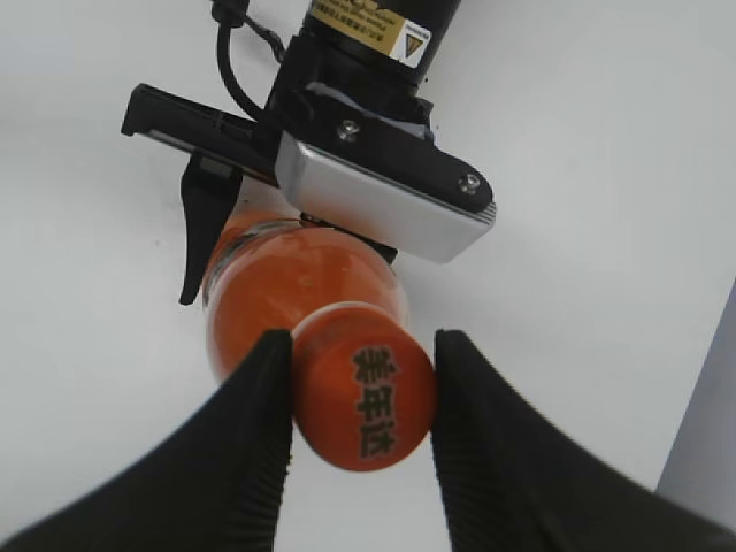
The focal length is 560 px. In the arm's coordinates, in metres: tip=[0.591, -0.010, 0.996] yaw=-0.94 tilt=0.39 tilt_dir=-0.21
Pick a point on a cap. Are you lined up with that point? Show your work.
Cap: at (361, 397)
Spot straight below the gripper: (365, 373)
Offset right in the image ≈ -0.007 m
Offset up in the image ≈ 0.003 m
Image right, in the arm's axes = (cos(yaw), sin(yaw)) = (cos(-0.94), sin(-0.94)) = (0.590, -0.808)
Image up, in the arm's axes = (-sin(yaw), cos(yaw)) = (0.808, 0.590)
Move = offset right × image right + offset up × image up = -0.007 × (0.590, -0.808) + 0.003 × (0.808, 0.590) = (-0.002, 0.007) m
New position = tip + move = (0.591, -0.010) + (-0.002, 0.007) = (0.589, -0.003) m
Length of the move = √((-0.002)² + 0.007²) = 0.007 m
Lined up (within 0.02 m)? 0.007 < 0.02, so yes
